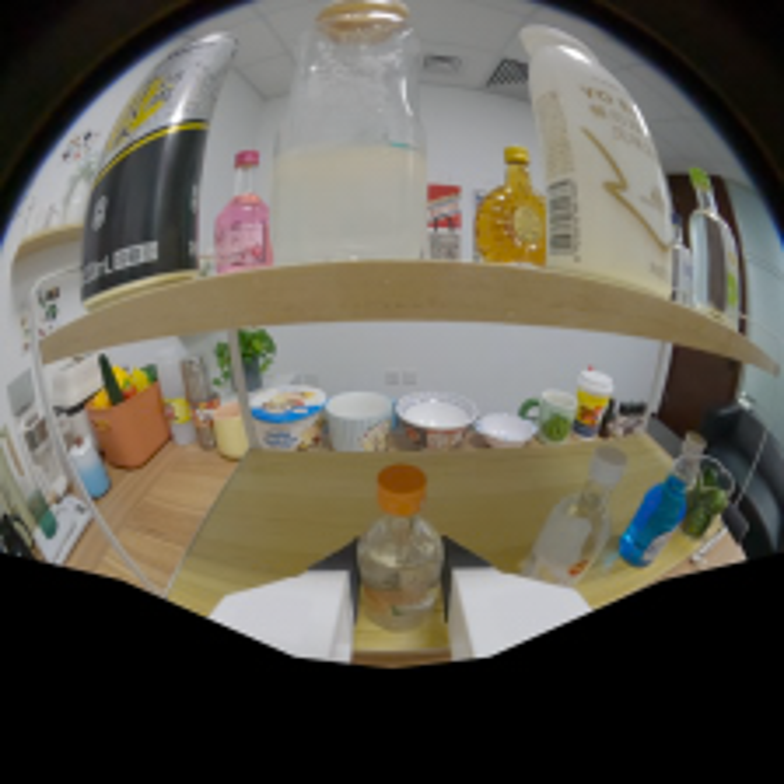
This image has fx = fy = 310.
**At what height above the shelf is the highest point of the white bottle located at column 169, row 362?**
5.5cm

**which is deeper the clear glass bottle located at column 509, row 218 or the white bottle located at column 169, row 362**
The white bottle

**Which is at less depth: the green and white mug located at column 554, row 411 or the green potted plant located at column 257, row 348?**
The green and white mug

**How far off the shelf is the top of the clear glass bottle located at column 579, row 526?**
9.8cm

